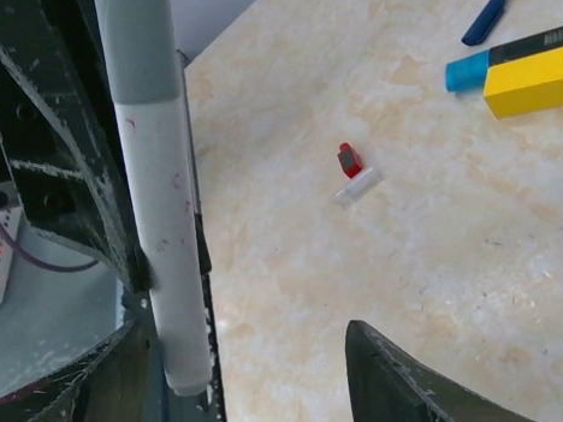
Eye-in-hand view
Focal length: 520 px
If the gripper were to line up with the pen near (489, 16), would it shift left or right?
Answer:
Right.
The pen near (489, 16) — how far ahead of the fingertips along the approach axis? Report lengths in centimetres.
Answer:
~31.1 cm.
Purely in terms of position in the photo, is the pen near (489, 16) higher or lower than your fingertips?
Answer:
Higher.
